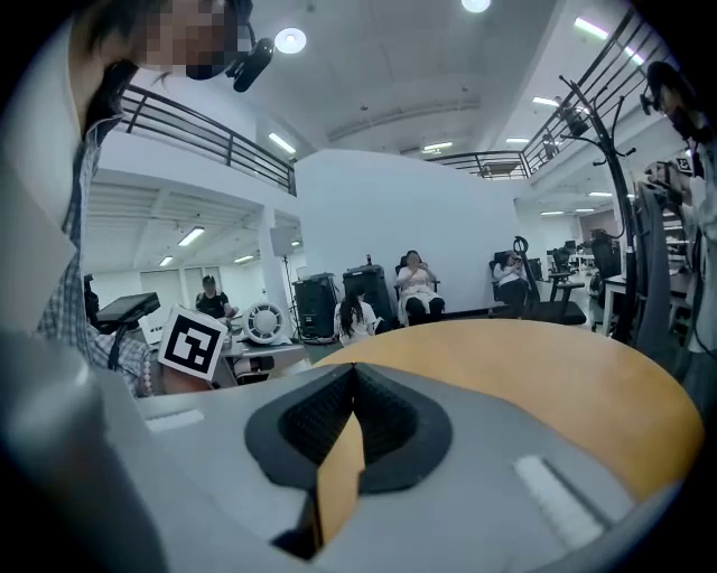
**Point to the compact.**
Not in view

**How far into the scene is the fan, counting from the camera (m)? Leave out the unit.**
0.21

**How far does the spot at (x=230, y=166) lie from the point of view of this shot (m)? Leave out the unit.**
1.67

